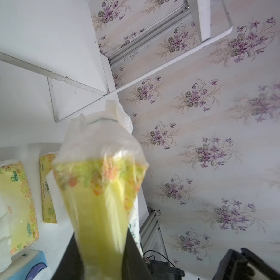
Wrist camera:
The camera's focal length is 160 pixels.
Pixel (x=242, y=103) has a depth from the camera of 664 mm.
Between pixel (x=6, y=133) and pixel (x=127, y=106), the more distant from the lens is pixel (x=127, y=106).
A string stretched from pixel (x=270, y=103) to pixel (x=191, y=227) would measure 527 mm.
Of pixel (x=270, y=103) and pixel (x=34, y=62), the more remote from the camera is pixel (x=270, y=103).
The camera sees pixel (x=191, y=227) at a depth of 748 mm.
